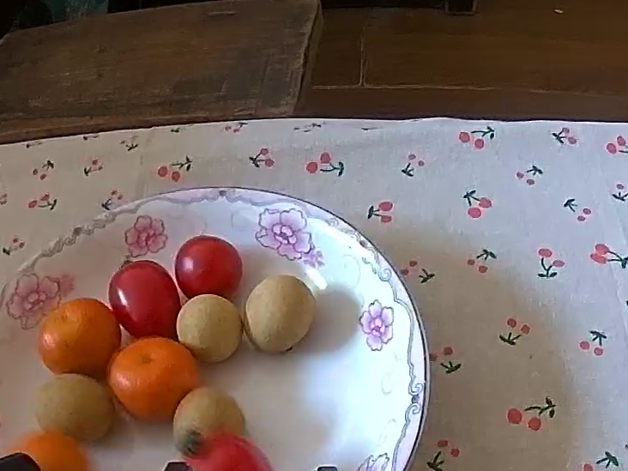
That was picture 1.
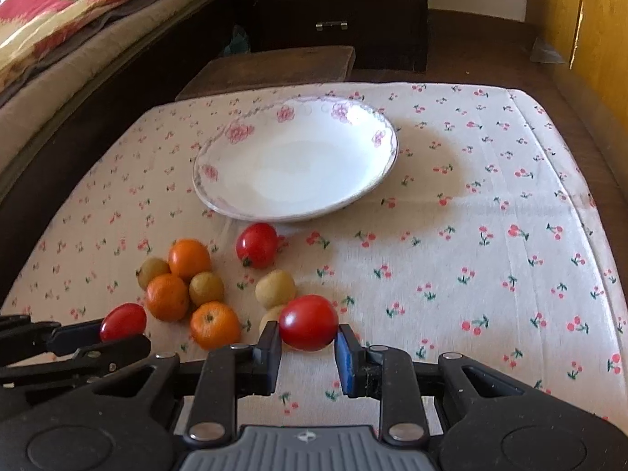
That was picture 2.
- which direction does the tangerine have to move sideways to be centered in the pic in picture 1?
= right
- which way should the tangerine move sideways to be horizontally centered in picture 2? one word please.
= right
